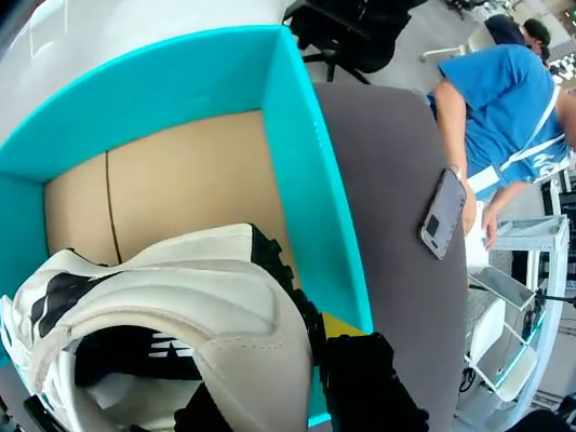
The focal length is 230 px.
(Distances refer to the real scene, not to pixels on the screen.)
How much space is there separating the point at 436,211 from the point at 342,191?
261 millimetres

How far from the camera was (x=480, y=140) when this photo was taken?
0.439 meters

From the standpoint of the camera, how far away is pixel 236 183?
0.819 ft

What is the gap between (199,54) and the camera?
139 millimetres

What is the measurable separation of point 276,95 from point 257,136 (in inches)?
2.91

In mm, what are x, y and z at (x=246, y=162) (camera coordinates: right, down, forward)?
(-47, -62, 254)

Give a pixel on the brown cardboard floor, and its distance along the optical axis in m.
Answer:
[177, 179], 0.236 m

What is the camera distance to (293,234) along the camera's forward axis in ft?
0.796

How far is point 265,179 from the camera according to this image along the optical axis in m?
0.257

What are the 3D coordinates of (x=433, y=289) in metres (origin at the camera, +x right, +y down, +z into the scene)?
(0.237, 0.119, 0.302)

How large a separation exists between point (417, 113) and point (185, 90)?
14.42 inches

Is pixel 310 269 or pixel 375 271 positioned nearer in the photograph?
pixel 310 269

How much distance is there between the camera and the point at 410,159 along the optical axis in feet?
1.027

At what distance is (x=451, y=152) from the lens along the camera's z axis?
1.541ft

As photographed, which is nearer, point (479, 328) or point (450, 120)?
point (450, 120)

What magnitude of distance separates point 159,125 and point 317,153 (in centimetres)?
20.3

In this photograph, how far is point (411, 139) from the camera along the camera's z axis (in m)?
0.318

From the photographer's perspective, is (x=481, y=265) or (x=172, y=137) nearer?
(x=172, y=137)
